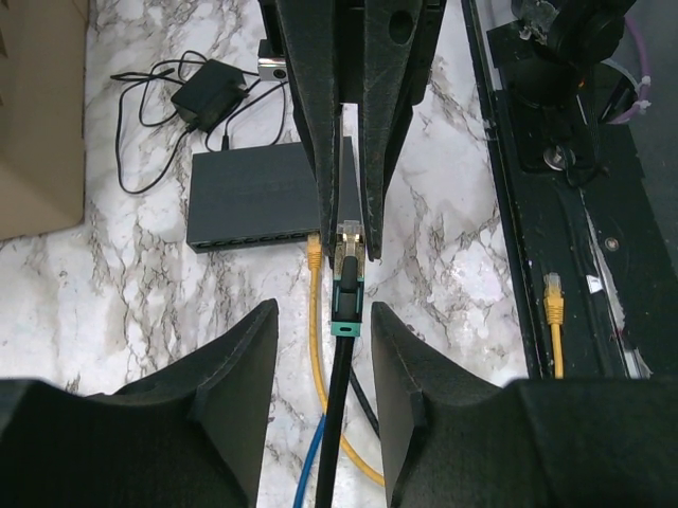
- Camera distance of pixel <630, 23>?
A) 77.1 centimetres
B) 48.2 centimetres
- B) 48.2 centimetres
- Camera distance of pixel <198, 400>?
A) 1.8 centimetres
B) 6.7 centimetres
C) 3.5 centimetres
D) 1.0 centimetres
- B) 6.7 centimetres
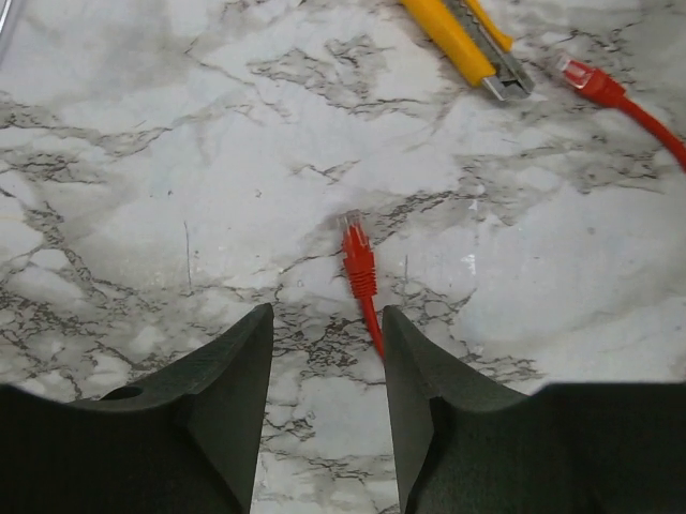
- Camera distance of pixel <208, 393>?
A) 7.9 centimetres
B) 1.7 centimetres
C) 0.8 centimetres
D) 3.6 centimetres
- A) 7.9 centimetres
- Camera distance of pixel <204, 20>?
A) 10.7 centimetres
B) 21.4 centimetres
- B) 21.4 centimetres
